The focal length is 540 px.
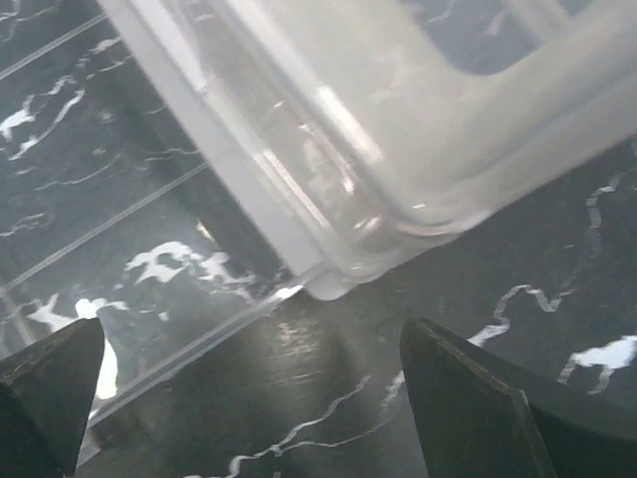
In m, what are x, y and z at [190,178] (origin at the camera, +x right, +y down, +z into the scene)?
(-0.056, -0.026, 0.231)

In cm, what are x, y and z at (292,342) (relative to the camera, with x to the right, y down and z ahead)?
(-1.1, 4.3, 22.3)

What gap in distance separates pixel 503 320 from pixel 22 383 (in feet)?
0.64

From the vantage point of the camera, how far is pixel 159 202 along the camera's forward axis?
0.23 meters

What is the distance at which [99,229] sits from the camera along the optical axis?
0.22m

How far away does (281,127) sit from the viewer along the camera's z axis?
0.788 ft

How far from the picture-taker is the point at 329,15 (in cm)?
25.2

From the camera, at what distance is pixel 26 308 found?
8.28 inches

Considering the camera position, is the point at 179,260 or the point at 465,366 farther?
the point at 179,260

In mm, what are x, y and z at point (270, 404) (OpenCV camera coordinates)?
(-20, 68, 217)

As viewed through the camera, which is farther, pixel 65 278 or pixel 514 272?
pixel 514 272

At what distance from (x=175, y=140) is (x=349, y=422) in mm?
141

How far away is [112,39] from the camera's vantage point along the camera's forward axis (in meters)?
0.24

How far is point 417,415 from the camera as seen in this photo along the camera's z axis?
0.14m

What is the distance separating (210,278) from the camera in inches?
8.79

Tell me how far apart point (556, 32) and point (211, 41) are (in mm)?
161

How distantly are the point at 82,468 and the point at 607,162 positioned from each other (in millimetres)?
263

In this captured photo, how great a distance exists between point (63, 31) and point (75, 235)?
95 mm

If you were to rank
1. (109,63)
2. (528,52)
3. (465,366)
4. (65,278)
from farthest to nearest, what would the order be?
(528,52) > (109,63) > (65,278) > (465,366)

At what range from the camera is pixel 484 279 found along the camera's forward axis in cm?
24.0

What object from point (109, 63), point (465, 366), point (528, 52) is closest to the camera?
point (465, 366)

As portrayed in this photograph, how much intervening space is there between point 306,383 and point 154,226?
0.09 meters
